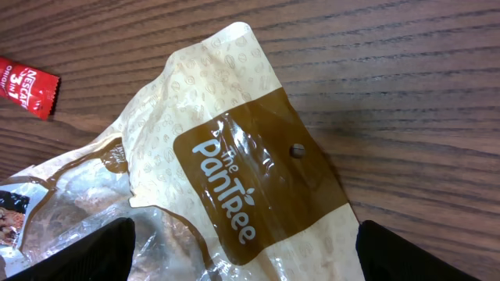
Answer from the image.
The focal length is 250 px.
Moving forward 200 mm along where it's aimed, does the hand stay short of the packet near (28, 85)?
no

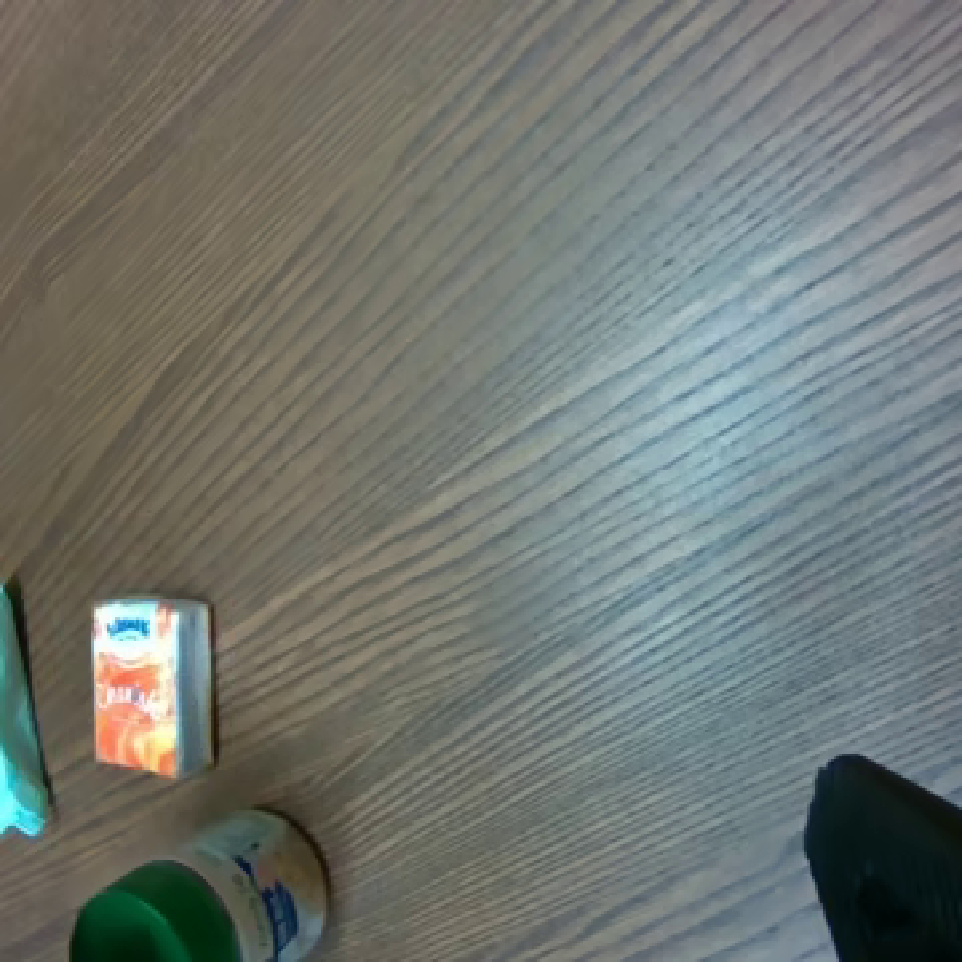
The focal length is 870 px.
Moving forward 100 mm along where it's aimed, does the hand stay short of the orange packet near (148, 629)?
yes

